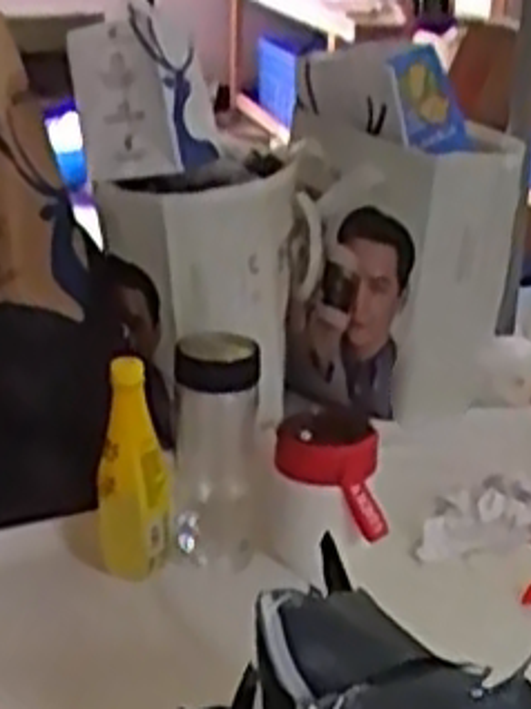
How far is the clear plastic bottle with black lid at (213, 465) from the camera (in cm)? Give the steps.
Edges: (214, 331), (214, 562)
True size: about 21.2 cm
Apparent size = 562 - 331 = 231 px
Focal length: about 1330 px
Distance = focal length * true size / apparent size = 1330 * 21.2 / 231 = 122.1 cm
